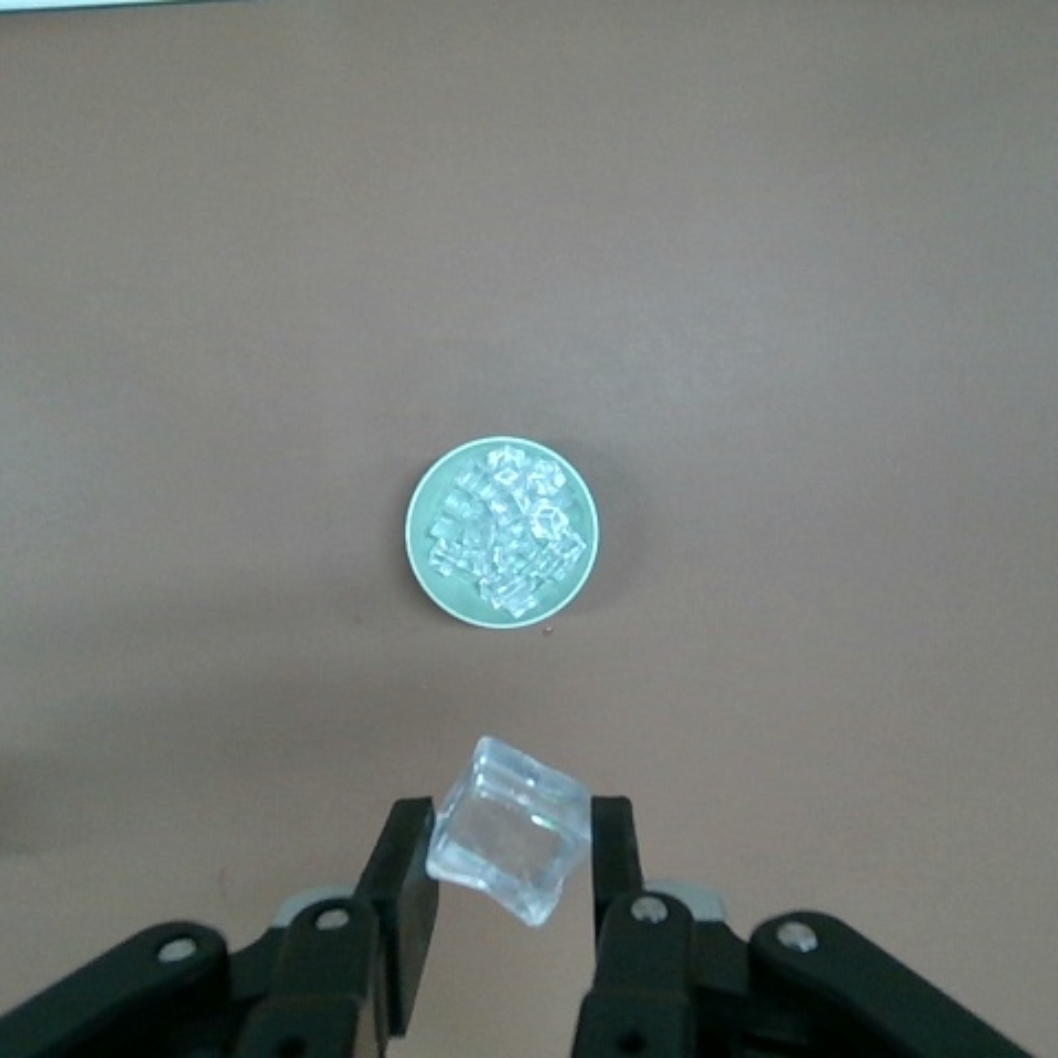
<question>camera to the single ice cube distance pls
I need it in centimeters. Format: JSON</question>
<answer>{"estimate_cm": 17.0}</answer>
<question>How wide does the hand have to open to take the single ice cube? I need it in centimeters. Format: JSON</question>
<answer>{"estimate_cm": 3.0}</answer>
